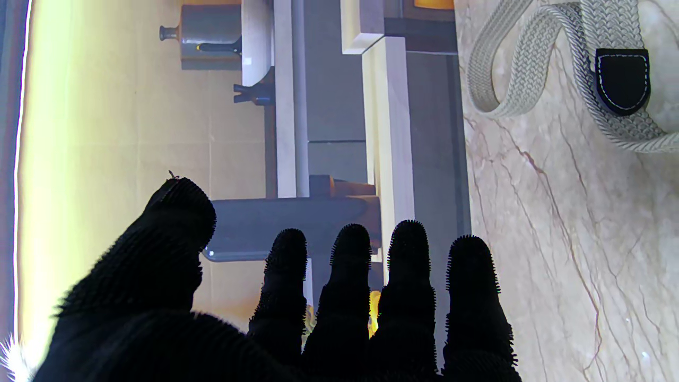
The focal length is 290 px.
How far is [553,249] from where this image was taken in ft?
0.855

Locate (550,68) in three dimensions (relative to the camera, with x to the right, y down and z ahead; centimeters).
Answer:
(19.2, -11.7, 25.2)

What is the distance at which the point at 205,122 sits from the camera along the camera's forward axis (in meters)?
0.410

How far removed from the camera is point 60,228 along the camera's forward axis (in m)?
0.386

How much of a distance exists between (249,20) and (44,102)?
31.0cm

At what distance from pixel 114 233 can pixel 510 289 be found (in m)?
0.507

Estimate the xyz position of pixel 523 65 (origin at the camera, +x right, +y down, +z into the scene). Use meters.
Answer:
(0.169, -0.120, 0.255)

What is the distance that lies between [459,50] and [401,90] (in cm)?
11.8

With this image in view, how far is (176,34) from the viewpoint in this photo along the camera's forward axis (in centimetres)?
41.9

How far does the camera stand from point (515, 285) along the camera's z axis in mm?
325

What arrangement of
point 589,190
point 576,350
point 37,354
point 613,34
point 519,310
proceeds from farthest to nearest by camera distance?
1. point 37,354
2. point 519,310
3. point 576,350
4. point 589,190
5. point 613,34

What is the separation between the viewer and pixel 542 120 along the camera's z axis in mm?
267

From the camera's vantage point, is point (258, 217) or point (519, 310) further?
point (258, 217)

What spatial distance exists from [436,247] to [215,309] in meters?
0.316

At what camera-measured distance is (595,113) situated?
0.568ft

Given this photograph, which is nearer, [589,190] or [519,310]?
[589,190]

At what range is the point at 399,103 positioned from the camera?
1.427ft

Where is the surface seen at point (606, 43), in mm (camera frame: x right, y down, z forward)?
(164, -94, 171)

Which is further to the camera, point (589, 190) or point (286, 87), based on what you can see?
point (286, 87)

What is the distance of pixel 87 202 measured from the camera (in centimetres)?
39.1

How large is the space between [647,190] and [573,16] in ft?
0.390

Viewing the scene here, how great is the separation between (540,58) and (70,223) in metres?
0.573

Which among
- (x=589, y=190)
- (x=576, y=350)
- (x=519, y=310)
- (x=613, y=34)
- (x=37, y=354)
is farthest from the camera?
(x=37, y=354)
